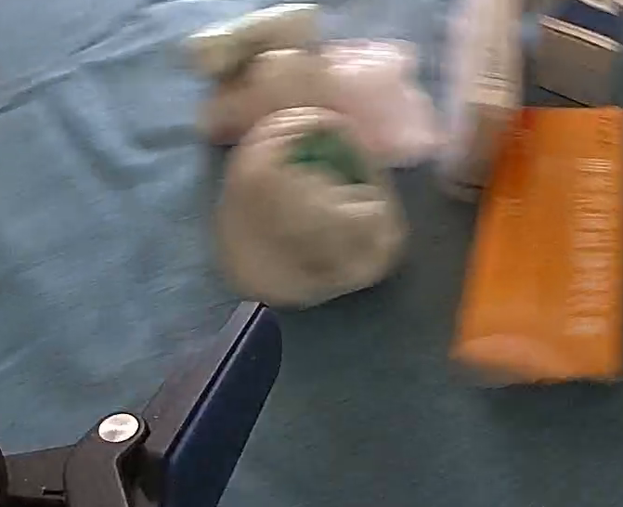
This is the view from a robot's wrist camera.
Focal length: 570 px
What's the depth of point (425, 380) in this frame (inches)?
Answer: about 7.0 in
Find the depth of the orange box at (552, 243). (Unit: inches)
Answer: about 6.5 in
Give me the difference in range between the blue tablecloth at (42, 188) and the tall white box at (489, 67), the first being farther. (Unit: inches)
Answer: about 3.2 in
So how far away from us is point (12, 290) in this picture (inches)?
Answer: about 9.0 in
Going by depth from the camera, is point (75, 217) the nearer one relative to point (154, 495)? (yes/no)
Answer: no
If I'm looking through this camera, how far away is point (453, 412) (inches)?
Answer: about 6.7 in
